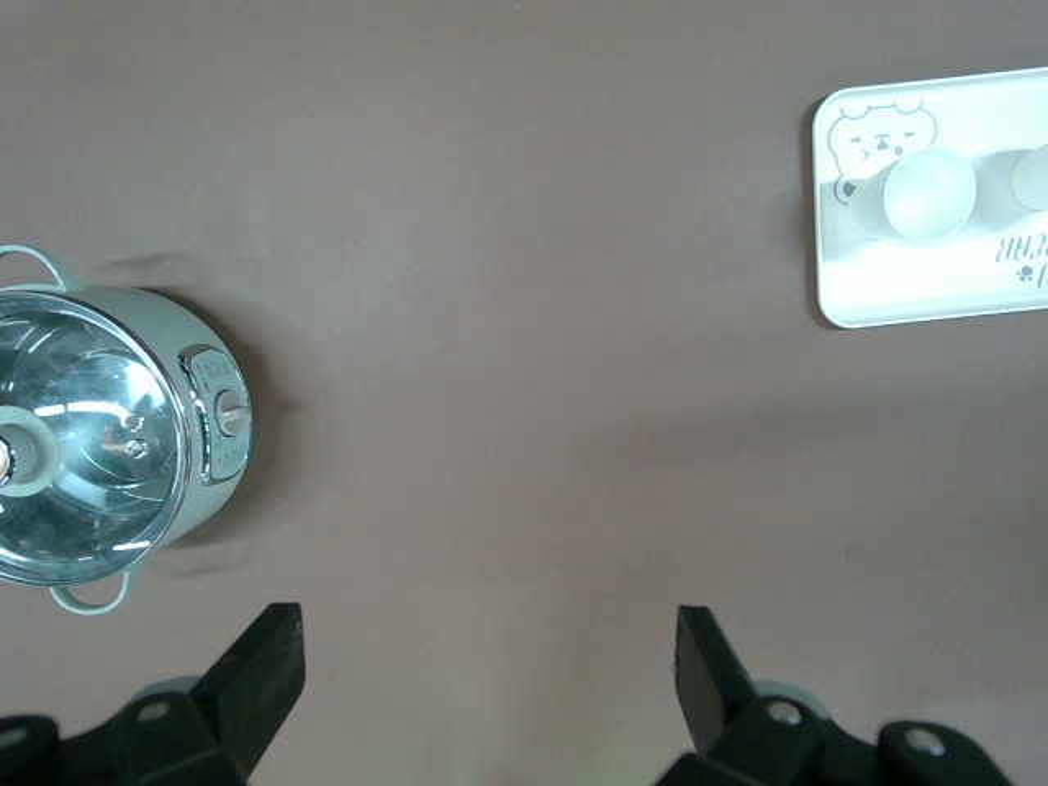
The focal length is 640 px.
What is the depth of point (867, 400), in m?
0.634
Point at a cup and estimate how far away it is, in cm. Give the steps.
Location: (919, 200)
Edge pixels: (912, 154), (912, 239)
Size in pixels = 239 − 154 = 85 px
Actual size ≈ 7.2 cm
Depth = focal length × actual size / size in pixels = 640 × 7.2 / 85 = 54.2 cm
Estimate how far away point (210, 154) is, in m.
0.598
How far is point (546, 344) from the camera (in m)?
0.625
